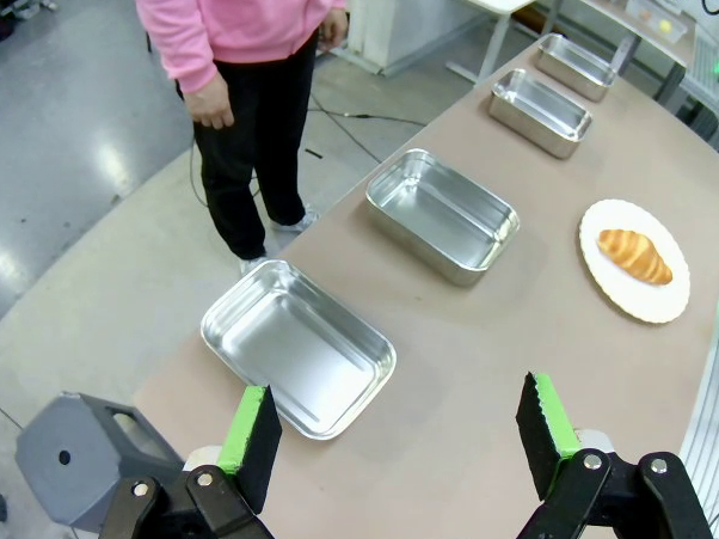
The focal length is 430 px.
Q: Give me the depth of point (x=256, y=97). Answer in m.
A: 0.91 meters
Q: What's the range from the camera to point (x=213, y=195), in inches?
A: 47 inches
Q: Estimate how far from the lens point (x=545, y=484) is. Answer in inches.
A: 4 inches
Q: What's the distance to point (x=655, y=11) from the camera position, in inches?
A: 55 inches
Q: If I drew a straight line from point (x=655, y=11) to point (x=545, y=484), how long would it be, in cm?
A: 222 centimeters
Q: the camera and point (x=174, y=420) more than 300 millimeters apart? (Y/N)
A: Y
